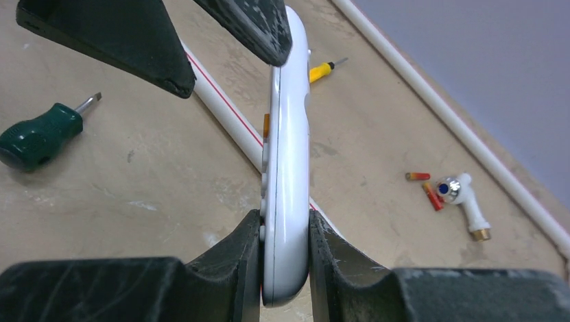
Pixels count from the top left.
[request] what's the real distance point (79,220) to point (127,159)
(Unit: cm) Just the number.
[reply] 6.5
[request] Find the depth of point (127,159). (Unit: cm) Just the number.
[reply] 27.5
[request] Which is closer to where the photo was taken from, point (79,116) or point (530,89)?
[reply] point (79,116)
[request] I'd like to know the distance between point (490,14) and point (530,89). (Unit: cm) Just the number.
[reply] 16.0
[request] Which one is closer to the lens, point (79,220) or point (490,14), in this image?
[reply] point (79,220)
[request] Which object lies further away from the lens, point (171,164) or point (545,48)?
[reply] point (545,48)
[request] How far is point (171,164) from point (79,116)? (Unit: cm) Just the number.
[reply] 8.4
